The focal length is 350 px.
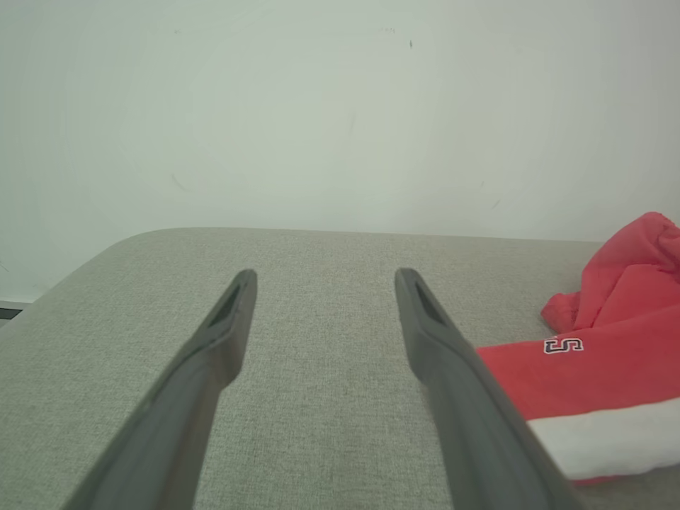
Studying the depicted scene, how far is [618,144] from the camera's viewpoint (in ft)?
2.011

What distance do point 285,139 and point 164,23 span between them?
0.872 feet

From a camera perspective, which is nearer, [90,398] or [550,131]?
[90,398]

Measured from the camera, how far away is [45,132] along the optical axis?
2.043 ft

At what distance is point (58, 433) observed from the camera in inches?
8.10

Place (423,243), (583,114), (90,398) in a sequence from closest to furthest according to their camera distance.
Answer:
(90,398) < (423,243) < (583,114)

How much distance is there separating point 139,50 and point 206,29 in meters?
0.125

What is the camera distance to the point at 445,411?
7.3cm

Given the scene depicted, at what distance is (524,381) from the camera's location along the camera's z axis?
221 mm

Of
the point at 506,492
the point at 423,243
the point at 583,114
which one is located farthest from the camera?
the point at 583,114

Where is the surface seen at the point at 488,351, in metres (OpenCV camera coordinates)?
(0.103, 0.068, 0.241)

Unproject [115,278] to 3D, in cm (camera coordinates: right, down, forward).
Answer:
(-25.8, 2.6, 37.8)

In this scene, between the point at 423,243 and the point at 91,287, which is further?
the point at 423,243

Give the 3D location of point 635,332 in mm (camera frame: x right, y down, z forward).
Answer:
(201, 53, 234)

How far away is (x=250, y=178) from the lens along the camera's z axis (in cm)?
65.2

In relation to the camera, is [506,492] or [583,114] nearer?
[506,492]

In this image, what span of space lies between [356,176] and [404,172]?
0.284 ft

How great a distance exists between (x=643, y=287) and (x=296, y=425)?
0.970 ft

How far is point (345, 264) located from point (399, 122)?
0.335 meters

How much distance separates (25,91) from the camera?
0.593 meters

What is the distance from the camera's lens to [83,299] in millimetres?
340

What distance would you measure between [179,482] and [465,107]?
0.658m

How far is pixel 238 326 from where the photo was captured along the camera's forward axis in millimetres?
86
